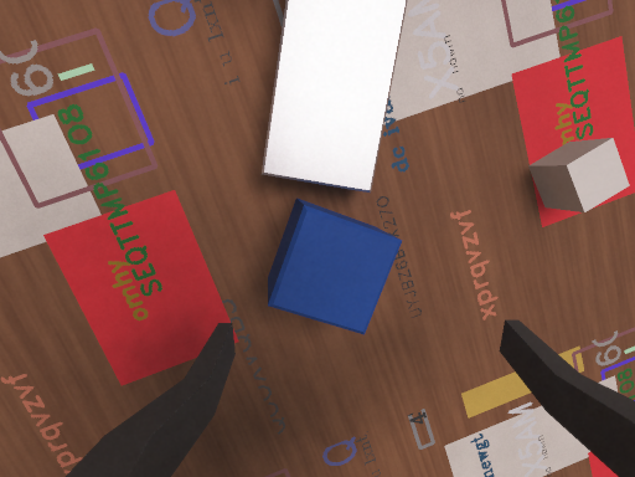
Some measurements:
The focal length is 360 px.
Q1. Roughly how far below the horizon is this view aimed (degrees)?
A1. 77 deg.

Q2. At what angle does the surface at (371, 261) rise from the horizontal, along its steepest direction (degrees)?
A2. 0 deg.

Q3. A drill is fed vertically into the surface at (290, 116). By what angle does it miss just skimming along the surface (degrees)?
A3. 90 deg.

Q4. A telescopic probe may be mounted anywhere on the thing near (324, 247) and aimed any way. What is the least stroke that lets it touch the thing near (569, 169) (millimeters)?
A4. 70 millimetres.

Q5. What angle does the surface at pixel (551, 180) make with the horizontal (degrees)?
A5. 90 deg.

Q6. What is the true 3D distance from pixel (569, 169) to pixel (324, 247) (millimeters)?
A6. 96 millimetres.

